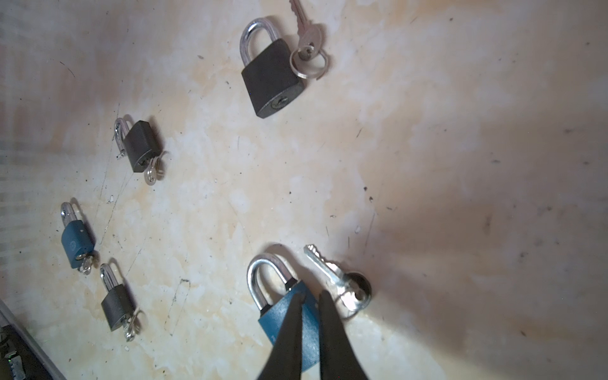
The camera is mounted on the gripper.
Suppose the silver shackle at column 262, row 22 and the blue padlock at column 79, row 246 traded spots. Would the silver shackle then be nearer the camera than the blue padlock at column 79, row 246? Answer: no
After applying np.flipud to the image, which would appear lower, the black padlock at column 275, row 86 or the silver shackle? Answer: the silver shackle
If the photo is rotated 180 degrees, on which side of the blue padlock at column 79, row 246 does the silver shackle appear, left or right? Answer: left
If the blue padlock at column 79, row 246 had been mistakenly moved to exactly where the silver shackle is, which way would it need to go back in the image, right or left? Answer: left
